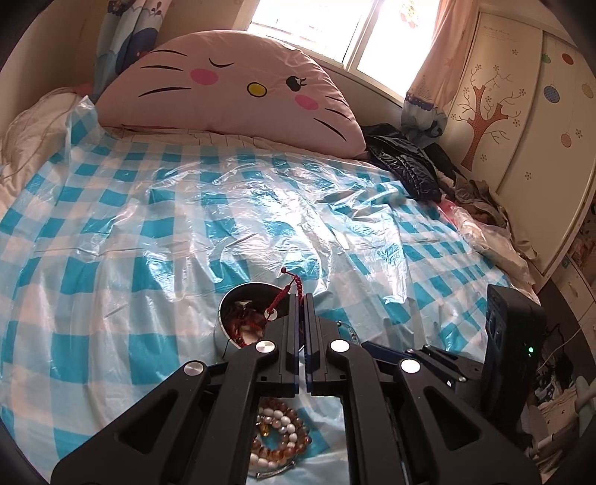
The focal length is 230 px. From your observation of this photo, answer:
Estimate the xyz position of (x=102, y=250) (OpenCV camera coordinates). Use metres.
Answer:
(-0.268, 0.010, 0.234)

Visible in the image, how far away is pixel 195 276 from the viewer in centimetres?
27.2

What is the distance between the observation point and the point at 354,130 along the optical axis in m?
0.879

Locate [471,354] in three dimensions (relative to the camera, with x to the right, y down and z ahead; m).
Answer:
(0.290, 0.184, 0.265)

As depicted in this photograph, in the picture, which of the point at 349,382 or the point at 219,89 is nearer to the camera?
the point at 349,382

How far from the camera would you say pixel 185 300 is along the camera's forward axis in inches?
9.50

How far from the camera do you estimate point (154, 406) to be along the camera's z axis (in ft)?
0.148

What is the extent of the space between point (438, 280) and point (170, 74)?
0.960 meters

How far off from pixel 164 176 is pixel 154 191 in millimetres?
80

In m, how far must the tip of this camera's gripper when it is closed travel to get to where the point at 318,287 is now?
0.193

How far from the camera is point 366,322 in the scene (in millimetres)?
286

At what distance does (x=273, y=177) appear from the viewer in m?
0.601

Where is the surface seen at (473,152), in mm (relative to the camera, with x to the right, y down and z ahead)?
(1245, -639, 1166)

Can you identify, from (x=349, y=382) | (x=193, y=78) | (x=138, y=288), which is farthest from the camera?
(x=193, y=78)

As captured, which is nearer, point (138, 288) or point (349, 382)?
point (349, 382)

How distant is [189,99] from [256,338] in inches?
29.08

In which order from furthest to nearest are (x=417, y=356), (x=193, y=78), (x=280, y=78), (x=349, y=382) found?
(x=280, y=78) > (x=193, y=78) > (x=417, y=356) > (x=349, y=382)

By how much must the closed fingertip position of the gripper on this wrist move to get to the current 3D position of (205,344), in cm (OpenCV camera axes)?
(-9.7, 7.4, 8.5)

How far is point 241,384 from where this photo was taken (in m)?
0.058

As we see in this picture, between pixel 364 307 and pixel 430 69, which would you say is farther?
pixel 430 69

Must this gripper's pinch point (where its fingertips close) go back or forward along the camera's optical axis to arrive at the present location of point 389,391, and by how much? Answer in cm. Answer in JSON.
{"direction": "back", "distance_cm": 6.8}

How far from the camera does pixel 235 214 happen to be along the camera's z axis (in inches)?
16.56

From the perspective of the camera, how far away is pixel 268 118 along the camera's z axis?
0.724 m

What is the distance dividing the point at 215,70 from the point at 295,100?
1.034 feet

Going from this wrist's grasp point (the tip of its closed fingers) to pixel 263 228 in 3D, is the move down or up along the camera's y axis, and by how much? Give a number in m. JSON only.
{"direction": "up", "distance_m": 0.061}

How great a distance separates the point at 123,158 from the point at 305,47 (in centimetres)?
110.4

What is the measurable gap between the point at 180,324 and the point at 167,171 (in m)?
0.414
